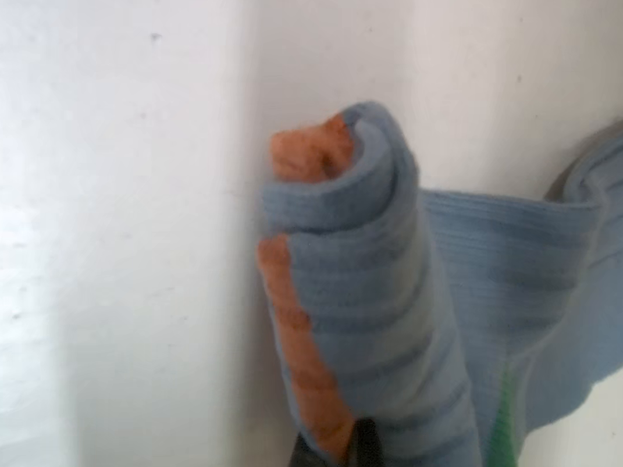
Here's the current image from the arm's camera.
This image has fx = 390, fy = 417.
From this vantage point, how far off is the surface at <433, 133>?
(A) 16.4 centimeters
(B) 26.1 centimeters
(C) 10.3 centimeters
(C)
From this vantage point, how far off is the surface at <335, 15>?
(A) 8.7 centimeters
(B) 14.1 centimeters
(A)
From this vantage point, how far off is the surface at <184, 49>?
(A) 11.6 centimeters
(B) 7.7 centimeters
(B)
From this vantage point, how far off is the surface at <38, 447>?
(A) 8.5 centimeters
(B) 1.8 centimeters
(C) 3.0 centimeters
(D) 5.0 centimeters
(A)
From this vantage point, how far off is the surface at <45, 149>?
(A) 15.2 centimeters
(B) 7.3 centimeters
(B)
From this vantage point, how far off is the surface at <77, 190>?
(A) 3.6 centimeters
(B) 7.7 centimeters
(B)
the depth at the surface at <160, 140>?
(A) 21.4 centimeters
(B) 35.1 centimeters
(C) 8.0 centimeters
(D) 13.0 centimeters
(C)
